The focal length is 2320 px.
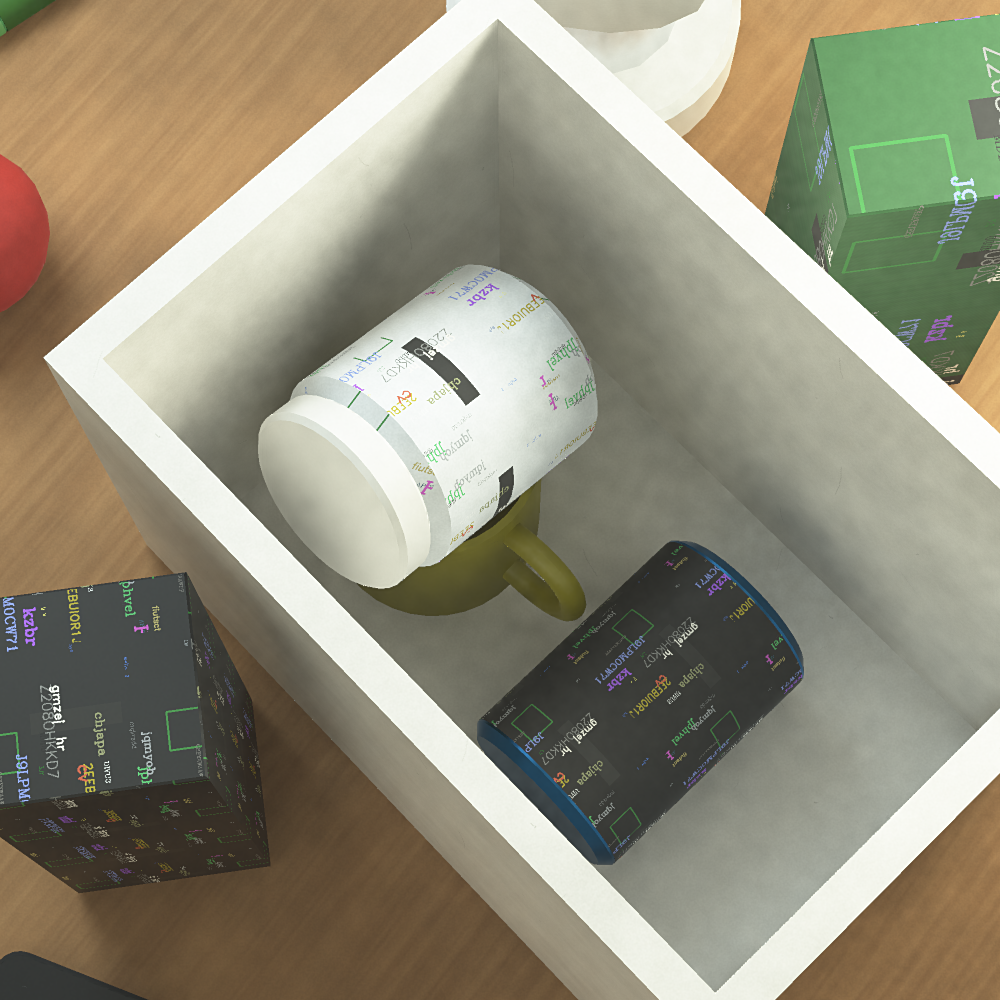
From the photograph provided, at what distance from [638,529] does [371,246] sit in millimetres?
179

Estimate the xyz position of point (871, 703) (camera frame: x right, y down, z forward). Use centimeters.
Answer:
(14.8, 8.1, 92.4)

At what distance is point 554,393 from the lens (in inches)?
31.45

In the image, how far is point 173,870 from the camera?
884 mm

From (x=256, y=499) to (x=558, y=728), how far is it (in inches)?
7.04

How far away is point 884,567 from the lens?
0.864 metres

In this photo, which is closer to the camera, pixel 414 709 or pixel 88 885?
pixel 414 709

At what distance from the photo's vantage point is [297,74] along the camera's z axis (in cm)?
100.8

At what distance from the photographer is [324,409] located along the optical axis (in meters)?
0.771

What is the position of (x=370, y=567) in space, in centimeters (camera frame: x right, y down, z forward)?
(-4.4, 2.3, 79.4)

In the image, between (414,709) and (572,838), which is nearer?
(414,709)

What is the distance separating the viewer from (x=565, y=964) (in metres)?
0.830

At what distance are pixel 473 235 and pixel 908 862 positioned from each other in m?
0.340

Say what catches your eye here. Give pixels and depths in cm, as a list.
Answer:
- jar (428, 425): 77.0 cm

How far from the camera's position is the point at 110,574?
3.094 ft

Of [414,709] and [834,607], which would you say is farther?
[834,607]

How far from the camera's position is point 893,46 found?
0.793 m

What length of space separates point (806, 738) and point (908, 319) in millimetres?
171
